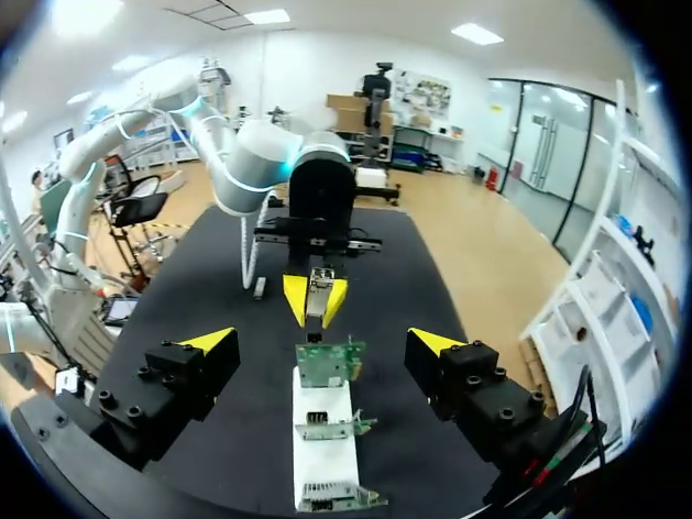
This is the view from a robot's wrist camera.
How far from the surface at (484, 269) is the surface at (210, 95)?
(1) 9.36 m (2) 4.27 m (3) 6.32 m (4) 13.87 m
2
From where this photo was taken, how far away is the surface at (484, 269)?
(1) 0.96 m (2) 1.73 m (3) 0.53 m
2
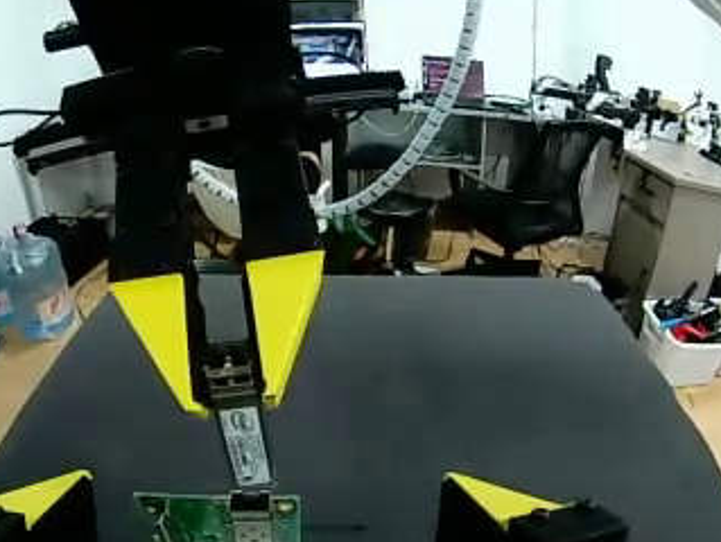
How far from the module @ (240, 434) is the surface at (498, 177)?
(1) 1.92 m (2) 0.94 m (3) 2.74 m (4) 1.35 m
3
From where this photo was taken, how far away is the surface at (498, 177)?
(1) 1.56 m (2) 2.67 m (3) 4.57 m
2
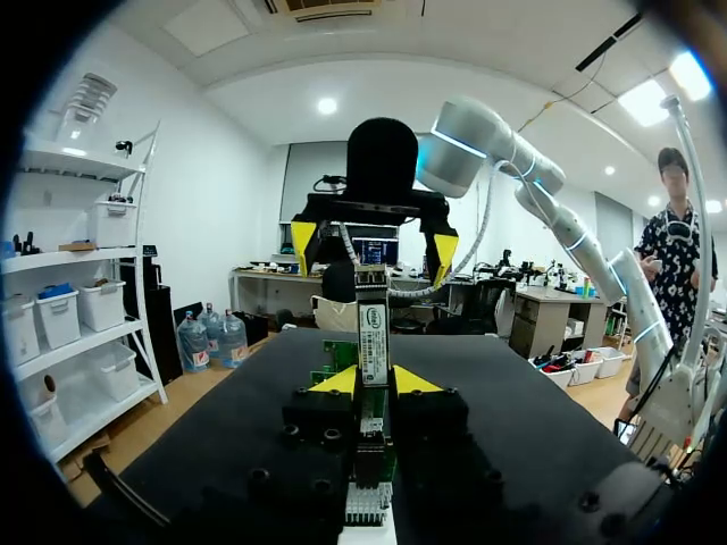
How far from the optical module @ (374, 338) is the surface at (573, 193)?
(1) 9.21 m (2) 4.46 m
2
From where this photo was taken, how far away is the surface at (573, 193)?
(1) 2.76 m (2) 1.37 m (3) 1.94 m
1
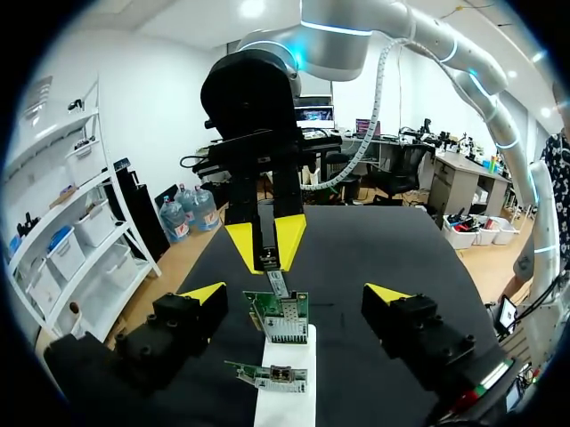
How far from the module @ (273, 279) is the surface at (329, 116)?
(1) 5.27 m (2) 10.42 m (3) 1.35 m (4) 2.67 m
4
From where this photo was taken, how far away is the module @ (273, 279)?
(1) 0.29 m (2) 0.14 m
2
